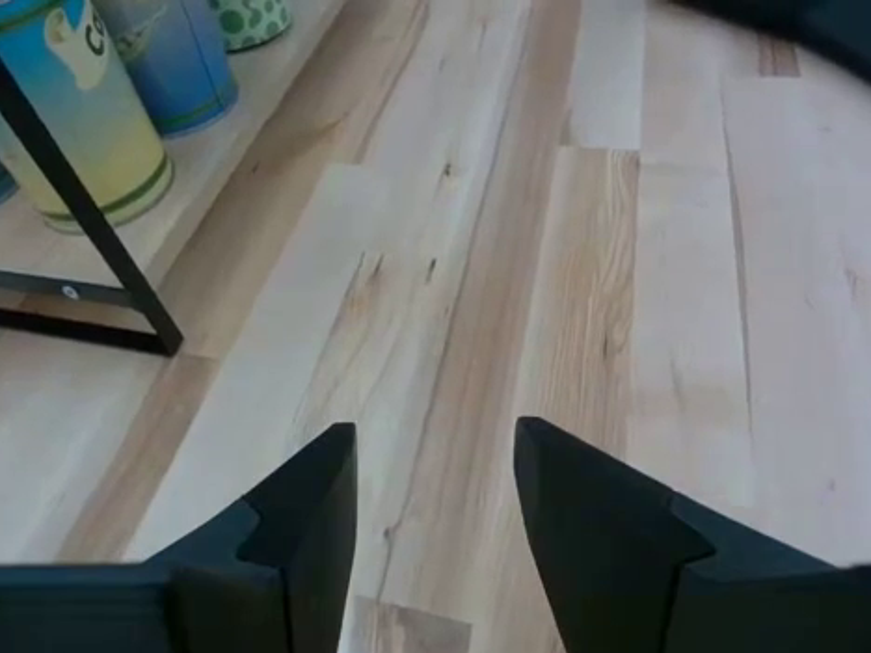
> from the fingertips, is the black bar at (6, 101) under 12 cm away
no
> from the fingertips, is the blue-topped can at (162, 30) under 10 cm away
no
